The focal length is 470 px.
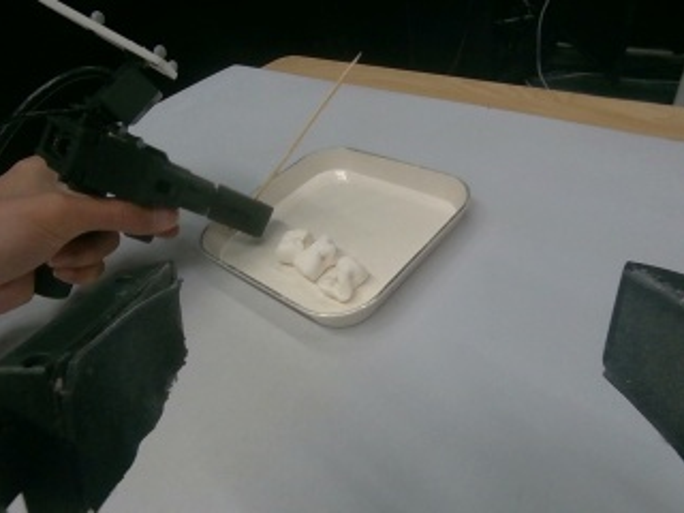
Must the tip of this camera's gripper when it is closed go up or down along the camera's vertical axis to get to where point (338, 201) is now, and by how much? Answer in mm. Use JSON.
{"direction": "up", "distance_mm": 48}

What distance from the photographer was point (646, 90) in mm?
1640

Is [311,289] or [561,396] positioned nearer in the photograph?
[561,396]

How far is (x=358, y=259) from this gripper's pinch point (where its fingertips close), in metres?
0.192

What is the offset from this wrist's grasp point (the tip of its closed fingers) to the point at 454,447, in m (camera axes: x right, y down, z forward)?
(0.040, 0.078, 0.091)

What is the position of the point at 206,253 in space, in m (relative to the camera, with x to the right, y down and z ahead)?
(-0.091, -0.002, 0.314)

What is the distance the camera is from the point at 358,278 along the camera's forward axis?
0.283 metres

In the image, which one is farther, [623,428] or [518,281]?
[518,281]

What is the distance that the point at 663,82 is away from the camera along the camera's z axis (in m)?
1.662

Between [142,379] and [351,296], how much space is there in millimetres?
207

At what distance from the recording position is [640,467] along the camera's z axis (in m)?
0.184

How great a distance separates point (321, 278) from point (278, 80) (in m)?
0.391

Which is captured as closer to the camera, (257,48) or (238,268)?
(238,268)

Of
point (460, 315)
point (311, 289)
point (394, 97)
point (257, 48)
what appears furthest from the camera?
point (257, 48)

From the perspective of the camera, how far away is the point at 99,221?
26.6 centimetres

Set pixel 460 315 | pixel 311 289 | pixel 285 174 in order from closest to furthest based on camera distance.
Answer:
pixel 460 315 < pixel 311 289 < pixel 285 174

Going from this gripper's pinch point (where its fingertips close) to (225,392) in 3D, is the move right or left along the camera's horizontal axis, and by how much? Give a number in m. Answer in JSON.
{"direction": "left", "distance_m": 0.072}

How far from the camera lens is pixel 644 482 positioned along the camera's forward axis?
17.9 centimetres

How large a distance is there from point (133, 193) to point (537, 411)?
0.795 feet

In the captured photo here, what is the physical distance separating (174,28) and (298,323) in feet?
3.557

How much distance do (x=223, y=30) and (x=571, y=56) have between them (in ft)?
4.315

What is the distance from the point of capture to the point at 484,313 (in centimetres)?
25.5

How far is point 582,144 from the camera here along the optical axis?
1.186ft

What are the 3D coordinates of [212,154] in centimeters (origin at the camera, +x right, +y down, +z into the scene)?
(-12.9, -10.1, 46.4)

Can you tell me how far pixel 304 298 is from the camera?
0.942 ft

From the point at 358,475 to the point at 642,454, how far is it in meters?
0.117

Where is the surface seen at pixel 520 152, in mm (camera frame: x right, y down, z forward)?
(142, -82, 368)
